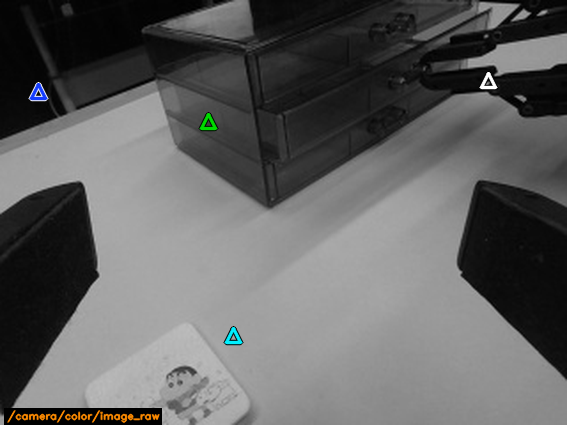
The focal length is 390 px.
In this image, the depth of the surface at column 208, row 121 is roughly 26.9 centimeters.
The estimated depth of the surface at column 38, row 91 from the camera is 147.0 centimeters.
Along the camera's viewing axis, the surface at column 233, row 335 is 19.1 centimeters out.
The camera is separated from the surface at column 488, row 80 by 25.9 centimeters.
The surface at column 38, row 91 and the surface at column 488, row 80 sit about 170.3 centimeters from each other.
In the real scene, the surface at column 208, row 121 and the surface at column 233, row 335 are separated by 15.1 centimeters, point to point.
